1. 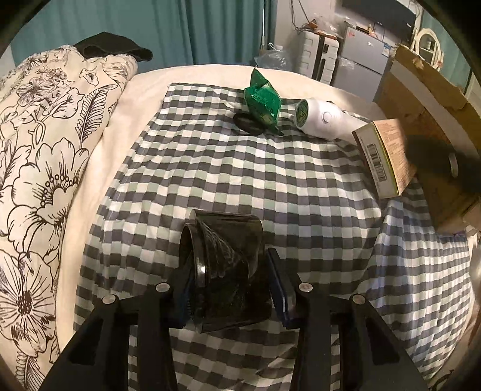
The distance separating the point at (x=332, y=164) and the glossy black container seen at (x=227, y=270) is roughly 5.9 in.
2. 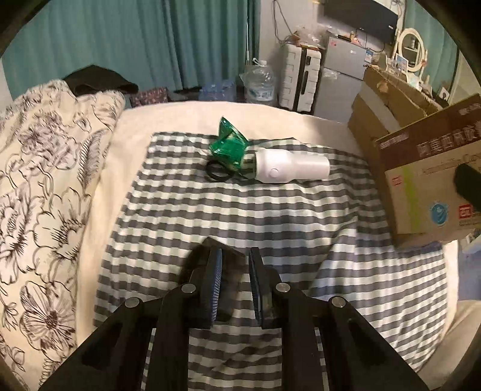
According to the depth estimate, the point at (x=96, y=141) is 9.5 in from the camera.
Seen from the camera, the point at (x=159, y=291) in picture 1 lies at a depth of 2.8 in.
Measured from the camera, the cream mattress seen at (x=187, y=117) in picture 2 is 12.5 in away.
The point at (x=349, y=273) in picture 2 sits 6.6 in from the camera.
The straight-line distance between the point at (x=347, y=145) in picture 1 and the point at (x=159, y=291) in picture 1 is 8.7 in.
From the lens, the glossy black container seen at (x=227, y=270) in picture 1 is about 3.5 in away.
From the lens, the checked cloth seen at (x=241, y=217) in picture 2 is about 8.3 in away.
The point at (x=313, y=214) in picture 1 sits 5.6 in from the camera.
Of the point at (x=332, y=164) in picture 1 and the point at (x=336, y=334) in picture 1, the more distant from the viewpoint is the point at (x=332, y=164) in picture 1.
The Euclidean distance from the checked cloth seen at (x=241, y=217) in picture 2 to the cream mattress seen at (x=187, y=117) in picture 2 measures 9.1 in.
